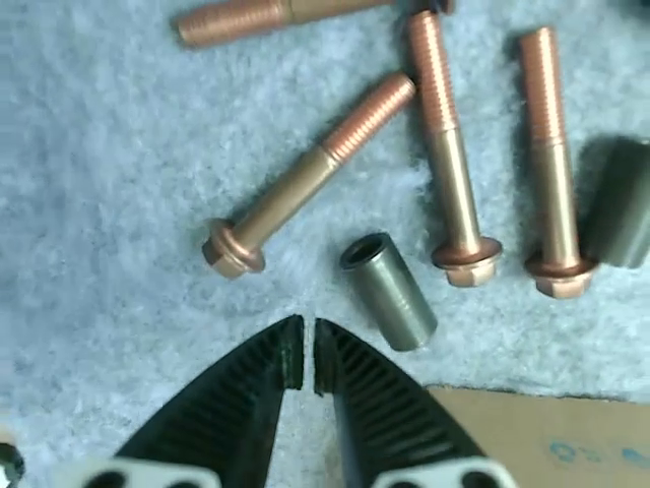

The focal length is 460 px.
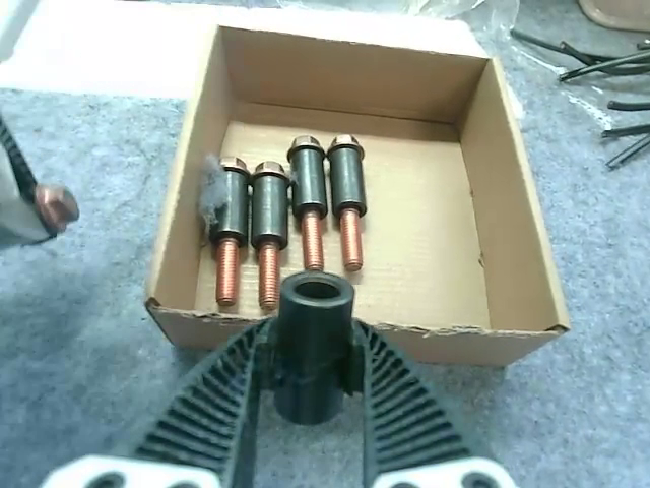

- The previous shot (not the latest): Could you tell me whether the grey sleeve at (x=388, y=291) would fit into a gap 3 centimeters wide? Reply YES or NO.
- YES
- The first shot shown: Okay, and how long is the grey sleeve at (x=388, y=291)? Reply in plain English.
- About 3.8 centimeters, I think.
